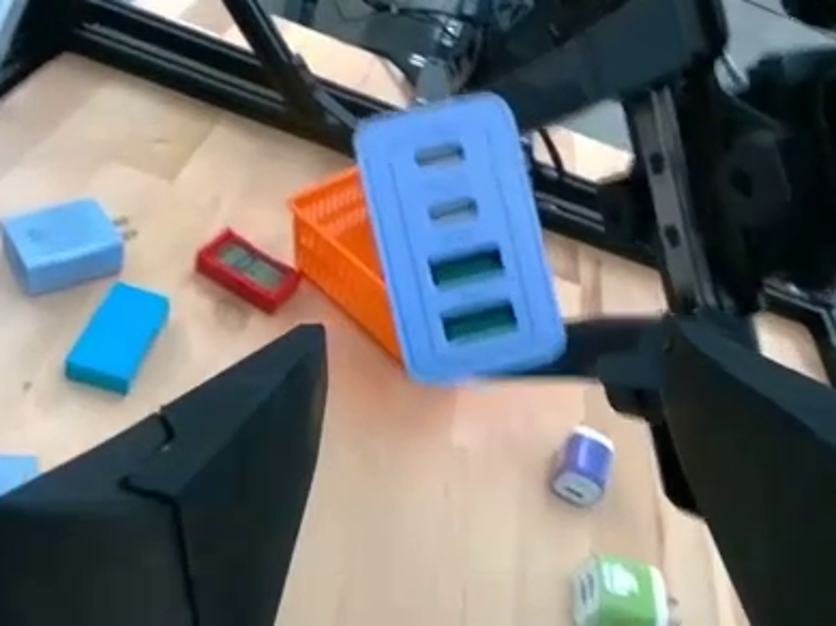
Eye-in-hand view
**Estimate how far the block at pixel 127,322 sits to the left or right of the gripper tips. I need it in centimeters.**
left 18.6 cm

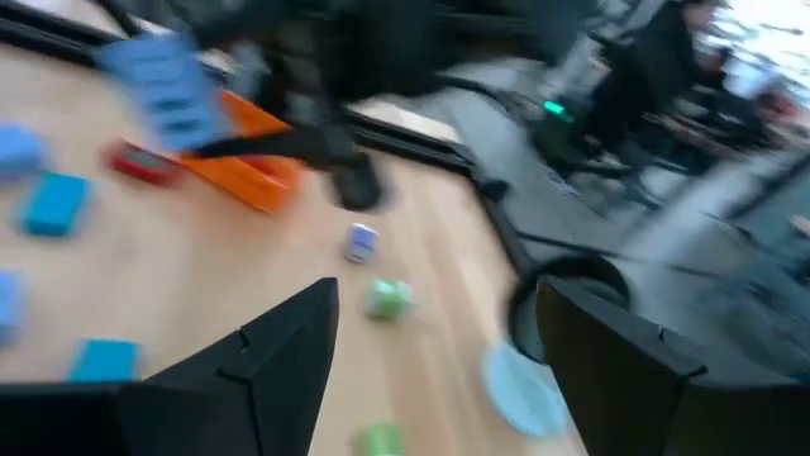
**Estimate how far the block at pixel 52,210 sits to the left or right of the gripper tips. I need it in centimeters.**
left 30.5 cm

